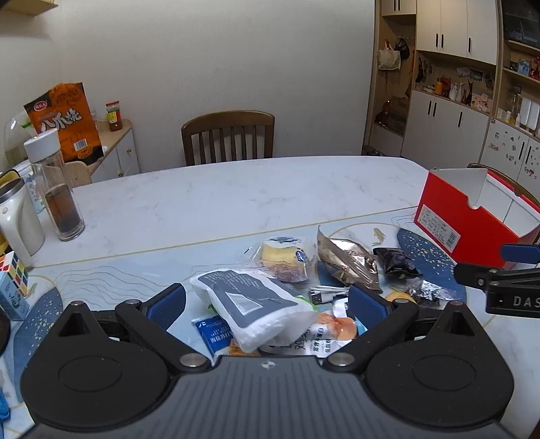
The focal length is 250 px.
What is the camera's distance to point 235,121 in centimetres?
110.3

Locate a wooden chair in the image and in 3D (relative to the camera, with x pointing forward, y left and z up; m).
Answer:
[229, 119], at (1.086, 0.173, 0.481)

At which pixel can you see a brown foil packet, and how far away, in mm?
[348, 263], 272 mm

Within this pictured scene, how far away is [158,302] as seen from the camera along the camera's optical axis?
104 millimetres

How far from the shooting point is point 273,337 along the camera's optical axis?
0.180m

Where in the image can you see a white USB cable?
(326, 293)

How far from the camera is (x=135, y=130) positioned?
101.7 centimetres

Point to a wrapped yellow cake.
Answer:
(284,258)

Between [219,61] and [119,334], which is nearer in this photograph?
[119,334]

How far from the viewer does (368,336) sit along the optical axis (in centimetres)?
6.9

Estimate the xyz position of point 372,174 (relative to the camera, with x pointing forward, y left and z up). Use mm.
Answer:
(594, -268, 126)

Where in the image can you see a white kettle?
[19, 220]

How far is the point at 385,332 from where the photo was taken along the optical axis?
7.0 centimetres

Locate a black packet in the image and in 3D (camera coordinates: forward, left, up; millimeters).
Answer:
[397,262], at (291, -166, -49)

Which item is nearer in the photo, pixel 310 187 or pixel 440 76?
pixel 310 187

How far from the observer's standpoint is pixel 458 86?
1.702 m

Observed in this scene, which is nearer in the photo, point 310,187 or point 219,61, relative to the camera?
point 310,187

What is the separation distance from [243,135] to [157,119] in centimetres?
42.1

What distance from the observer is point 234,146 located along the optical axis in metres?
1.167

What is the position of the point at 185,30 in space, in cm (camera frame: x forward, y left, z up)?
(82.2, 35.8, 84.8)

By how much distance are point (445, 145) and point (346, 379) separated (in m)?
2.543

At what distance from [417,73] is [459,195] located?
2.567 metres

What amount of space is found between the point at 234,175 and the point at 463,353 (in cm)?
54.5
